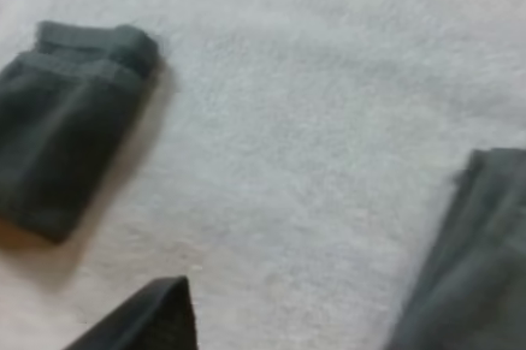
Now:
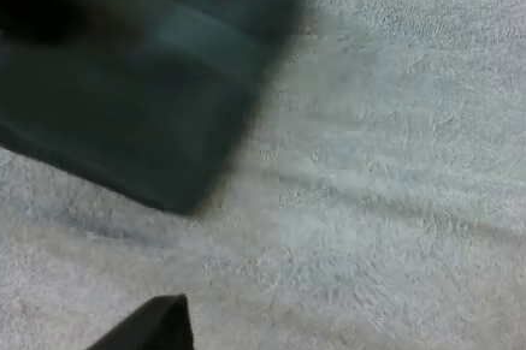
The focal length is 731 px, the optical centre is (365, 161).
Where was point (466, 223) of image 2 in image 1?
out of view
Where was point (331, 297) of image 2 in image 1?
out of view
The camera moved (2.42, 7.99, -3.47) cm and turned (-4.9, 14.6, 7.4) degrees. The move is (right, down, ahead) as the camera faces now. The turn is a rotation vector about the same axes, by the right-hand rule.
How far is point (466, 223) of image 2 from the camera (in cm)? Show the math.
Same point in image 1: out of view, so can't triangulate
Estimated depth ≈ 37.7 cm
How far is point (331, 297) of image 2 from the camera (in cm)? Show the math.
Same point in image 1: out of view, so can't triangulate
Estimated depth ≈ 38.2 cm
